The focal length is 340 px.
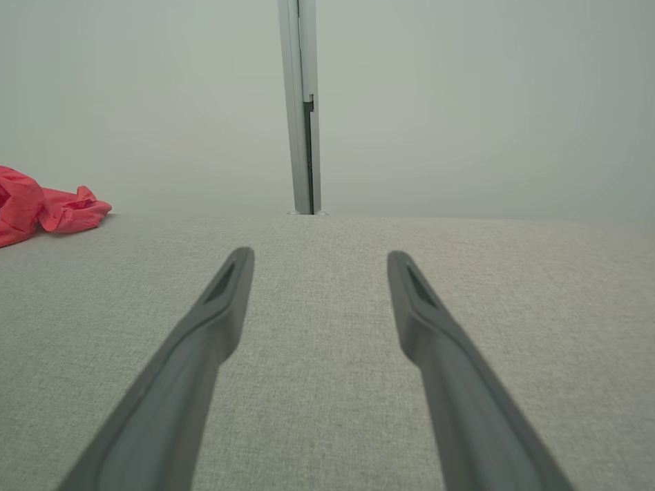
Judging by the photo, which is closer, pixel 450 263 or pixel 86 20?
pixel 450 263

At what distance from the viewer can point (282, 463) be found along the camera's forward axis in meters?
0.192

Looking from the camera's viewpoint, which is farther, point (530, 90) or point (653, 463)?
point (530, 90)

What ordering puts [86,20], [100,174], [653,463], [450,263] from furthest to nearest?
[100,174] > [86,20] > [450,263] > [653,463]

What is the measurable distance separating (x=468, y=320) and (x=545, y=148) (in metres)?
0.548

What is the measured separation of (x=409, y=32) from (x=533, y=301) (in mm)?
527

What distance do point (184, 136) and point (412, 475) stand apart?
0.772m

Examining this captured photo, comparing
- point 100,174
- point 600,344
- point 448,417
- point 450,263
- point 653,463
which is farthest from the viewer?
point 100,174

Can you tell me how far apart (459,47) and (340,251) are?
0.474 metres

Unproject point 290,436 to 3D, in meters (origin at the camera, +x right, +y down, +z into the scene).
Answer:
(-0.022, 0.115, 0.204)

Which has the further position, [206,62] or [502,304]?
[206,62]

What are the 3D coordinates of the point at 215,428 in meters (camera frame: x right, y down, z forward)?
(-0.070, 0.114, 0.209)

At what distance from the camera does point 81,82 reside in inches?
28.32

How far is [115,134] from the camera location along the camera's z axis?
0.769 m

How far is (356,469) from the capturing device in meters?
0.188

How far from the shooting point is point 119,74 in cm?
70.2

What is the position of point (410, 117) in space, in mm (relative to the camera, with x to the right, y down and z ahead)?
(165, -256, 668)

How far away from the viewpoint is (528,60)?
1.930 feet

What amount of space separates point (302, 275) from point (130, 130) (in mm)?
667

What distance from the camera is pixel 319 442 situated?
20.1cm

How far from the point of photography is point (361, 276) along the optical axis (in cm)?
33.6

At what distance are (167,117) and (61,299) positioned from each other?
0.542m

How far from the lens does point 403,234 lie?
42.5cm
